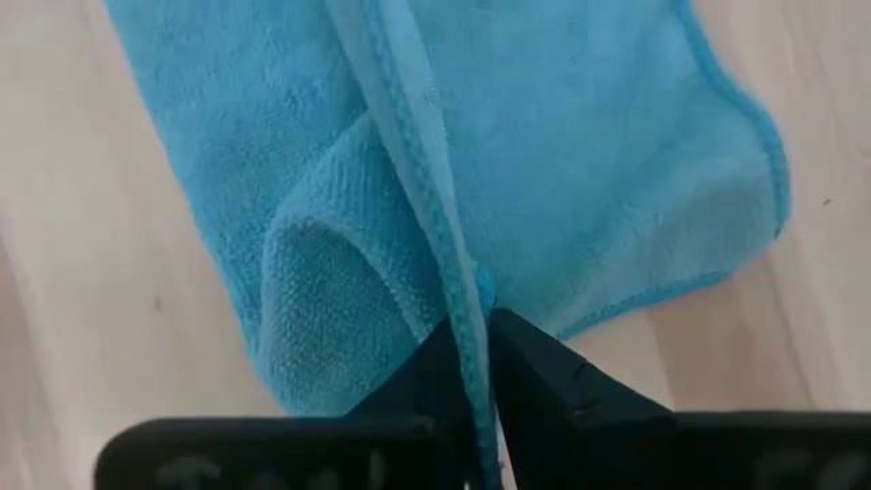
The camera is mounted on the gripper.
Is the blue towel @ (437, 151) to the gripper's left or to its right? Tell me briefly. Left, no doubt.
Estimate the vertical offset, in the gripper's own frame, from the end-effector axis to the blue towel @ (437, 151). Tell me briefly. About 4 cm up.
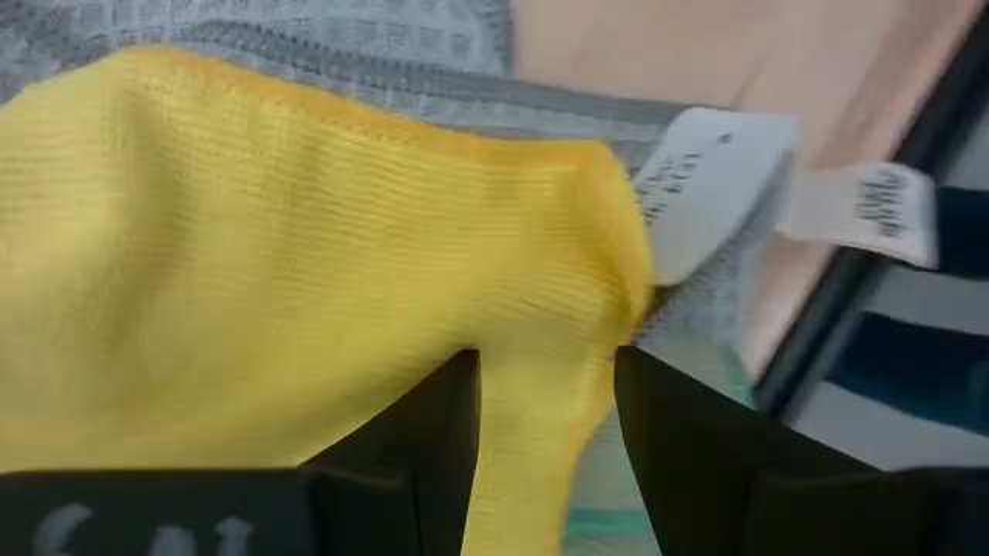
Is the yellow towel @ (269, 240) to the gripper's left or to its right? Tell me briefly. Left, no doubt.
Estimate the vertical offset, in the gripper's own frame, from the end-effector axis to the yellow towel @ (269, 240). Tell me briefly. About 3 cm up.
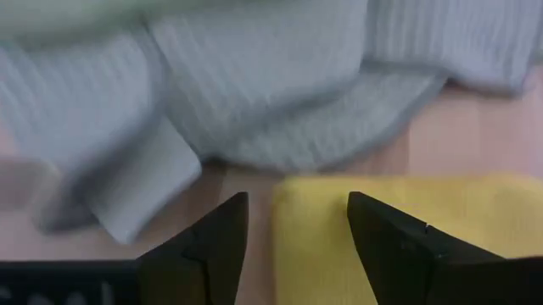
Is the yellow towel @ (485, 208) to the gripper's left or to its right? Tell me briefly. Right, no doubt.
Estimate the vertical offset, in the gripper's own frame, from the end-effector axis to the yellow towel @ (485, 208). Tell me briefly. About 1 cm down.
